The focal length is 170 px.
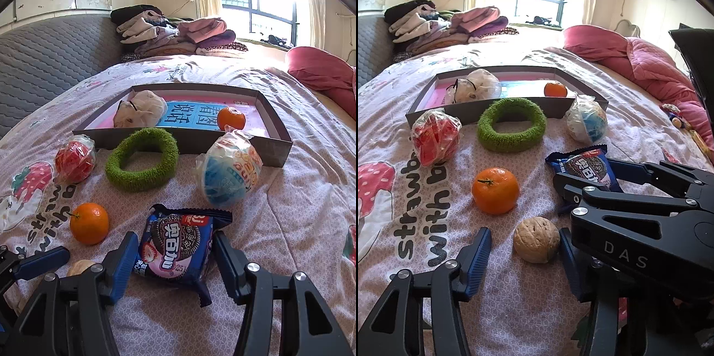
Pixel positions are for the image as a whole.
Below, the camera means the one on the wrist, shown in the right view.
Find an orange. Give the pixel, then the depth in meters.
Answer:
(495, 189), 0.123 meters

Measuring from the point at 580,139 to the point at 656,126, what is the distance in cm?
28.6

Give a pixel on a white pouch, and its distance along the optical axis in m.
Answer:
[474, 86], 0.200 m

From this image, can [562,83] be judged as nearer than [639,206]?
No

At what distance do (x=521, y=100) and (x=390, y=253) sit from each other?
8.19 inches

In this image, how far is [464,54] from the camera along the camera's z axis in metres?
0.528

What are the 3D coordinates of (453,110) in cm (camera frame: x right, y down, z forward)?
(-9.9, -8.5, 17.9)

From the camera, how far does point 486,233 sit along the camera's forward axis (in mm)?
108

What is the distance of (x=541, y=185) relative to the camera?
15.6 centimetres

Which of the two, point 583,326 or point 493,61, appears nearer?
point 583,326

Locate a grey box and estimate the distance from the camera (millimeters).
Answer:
[463,112], 185 millimeters

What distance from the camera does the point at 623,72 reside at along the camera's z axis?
2.155 ft

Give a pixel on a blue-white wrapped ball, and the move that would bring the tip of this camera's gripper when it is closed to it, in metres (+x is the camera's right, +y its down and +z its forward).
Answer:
(586, 122), offset (0.062, -0.102, 0.039)

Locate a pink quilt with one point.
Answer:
[646, 63]

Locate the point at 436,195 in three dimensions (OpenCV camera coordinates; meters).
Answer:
(-0.090, 0.015, 0.134)

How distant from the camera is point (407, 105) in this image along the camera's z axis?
242mm

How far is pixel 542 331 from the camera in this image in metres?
0.079

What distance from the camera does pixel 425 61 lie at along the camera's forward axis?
482 mm

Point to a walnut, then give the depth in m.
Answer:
(537,239), 0.101 m

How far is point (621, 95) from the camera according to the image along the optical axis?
15.00 inches

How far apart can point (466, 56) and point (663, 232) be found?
733 mm

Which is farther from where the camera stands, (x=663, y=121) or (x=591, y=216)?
(x=663, y=121)
